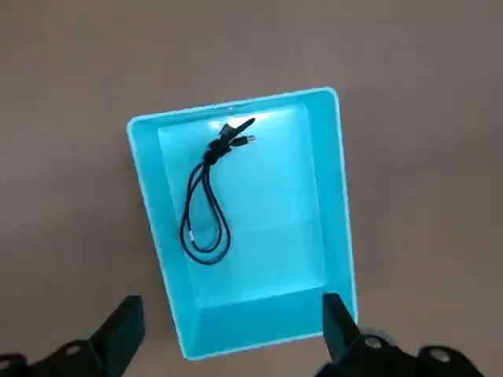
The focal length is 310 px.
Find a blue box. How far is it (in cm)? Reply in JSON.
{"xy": [335, 197], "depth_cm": 41.1}
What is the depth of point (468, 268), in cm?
52.8
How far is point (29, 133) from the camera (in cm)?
42.9
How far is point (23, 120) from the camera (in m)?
0.424
